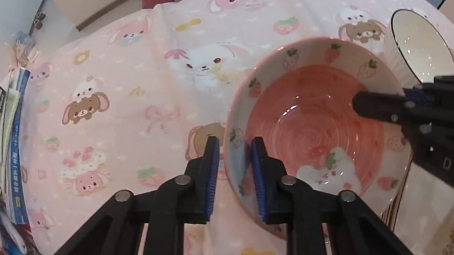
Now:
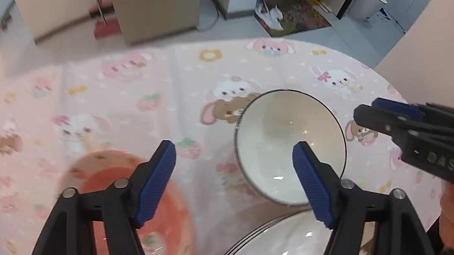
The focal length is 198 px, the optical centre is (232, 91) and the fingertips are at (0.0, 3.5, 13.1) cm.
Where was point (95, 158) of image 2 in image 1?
[286, 55]
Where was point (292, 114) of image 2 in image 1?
[411, 32]
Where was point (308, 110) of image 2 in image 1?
[420, 28]
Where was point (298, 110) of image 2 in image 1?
[415, 28]
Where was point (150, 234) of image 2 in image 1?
[332, 151]
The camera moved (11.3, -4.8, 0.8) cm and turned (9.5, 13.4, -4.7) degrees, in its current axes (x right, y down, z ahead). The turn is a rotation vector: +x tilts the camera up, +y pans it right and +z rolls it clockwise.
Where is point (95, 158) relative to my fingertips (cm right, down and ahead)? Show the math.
Match in image 1: (286, 55)
Lens distortion: too large to triangulate
Depth by eye ≈ 12.2 cm
Right of the camera ≈ -10.8 cm
Down from the camera ≈ 5.3 cm
From the fingertips = (right, down, depth) - fingertips = (-10.8, 5.3, 12.2) - (0.0, 3.5, 13.1) = (-10.8, 1.8, -0.9) cm
Between the fingers? no
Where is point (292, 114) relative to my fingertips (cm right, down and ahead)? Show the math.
Match in image 1: (411, 32)
Lens distortion: too large to triangulate
Depth by eye ≈ 20.0 cm
Right of the camera ≈ 6.3 cm
Down from the camera ≈ 2.4 cm
From the fingertips = (right, down, depth) - fingertips = (6.3, 2.4, 20.0) - (0.0, 3.5, 13.1) = (6.3, -1.1, 6.9) cm
Between the fingers? no
